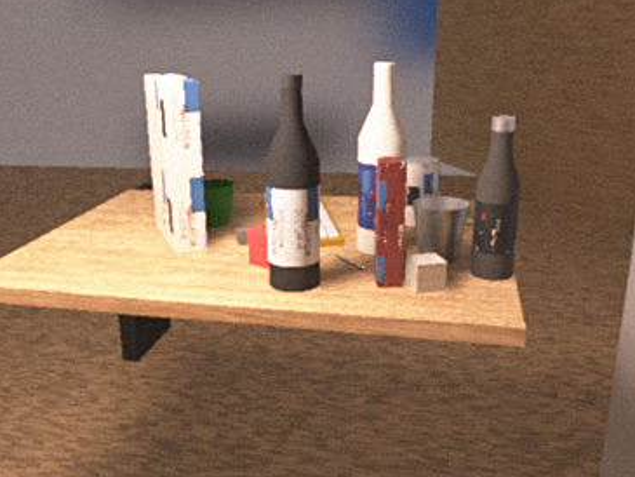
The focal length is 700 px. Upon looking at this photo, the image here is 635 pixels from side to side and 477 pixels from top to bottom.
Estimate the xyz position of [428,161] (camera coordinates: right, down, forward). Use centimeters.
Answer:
(19.7, -13.8, 127.9)

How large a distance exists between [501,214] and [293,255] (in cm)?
29.9

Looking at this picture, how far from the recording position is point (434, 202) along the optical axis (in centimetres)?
115.7

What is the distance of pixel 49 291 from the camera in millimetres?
1013

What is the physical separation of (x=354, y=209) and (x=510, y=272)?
0.448m

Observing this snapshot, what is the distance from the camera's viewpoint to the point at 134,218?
138.8 centimetres

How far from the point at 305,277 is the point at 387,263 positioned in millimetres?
117

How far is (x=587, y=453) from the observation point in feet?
7.024

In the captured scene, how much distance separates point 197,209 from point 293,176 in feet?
0.901

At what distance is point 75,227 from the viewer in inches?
52.43

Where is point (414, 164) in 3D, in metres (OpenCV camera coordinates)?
(0.171, -0.131, 1.269)

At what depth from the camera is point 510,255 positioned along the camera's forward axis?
3.417 ft

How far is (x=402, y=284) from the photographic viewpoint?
3.333ft

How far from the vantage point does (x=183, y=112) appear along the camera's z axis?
3.647 ft

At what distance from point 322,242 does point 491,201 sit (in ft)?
1.000

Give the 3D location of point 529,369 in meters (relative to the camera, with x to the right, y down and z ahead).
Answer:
(0.771, 0.481, 2.637)

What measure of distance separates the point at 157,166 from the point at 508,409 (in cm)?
160.9

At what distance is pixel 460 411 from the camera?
235.2cm
